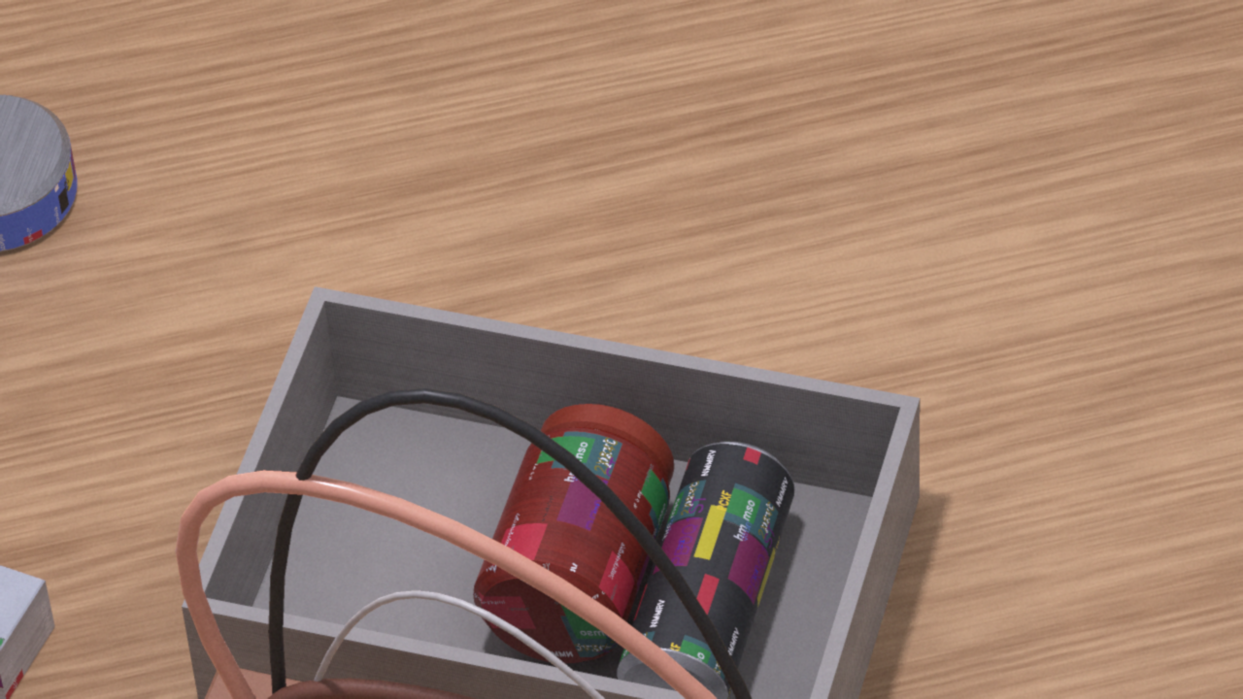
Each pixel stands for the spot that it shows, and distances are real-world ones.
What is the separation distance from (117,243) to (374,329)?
0.622 ft

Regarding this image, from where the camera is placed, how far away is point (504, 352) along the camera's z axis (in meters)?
2.406

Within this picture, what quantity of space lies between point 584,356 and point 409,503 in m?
0.361

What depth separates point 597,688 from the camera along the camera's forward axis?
225.7 cm

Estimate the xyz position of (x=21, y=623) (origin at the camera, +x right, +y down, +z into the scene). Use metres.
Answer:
(-0.281, 0.129, 2.347)

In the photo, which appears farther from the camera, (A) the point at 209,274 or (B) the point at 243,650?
(A) the point at 209,274

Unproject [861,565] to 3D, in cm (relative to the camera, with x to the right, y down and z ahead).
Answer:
(11.0, 9.9, 229.6)

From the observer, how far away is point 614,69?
2.608m

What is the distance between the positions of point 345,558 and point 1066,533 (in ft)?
1.135

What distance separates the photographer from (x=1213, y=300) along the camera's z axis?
248.9 centimetres

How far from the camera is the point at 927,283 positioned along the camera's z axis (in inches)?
98.57

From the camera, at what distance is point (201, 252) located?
2537mm

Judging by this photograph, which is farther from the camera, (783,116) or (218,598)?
(783,116)

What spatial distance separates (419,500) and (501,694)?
0.172 metres

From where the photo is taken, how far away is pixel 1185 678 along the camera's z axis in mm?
2339

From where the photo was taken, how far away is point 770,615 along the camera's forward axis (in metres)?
2.369

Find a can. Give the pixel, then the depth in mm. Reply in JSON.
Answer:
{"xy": [714, 559], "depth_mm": 2326}
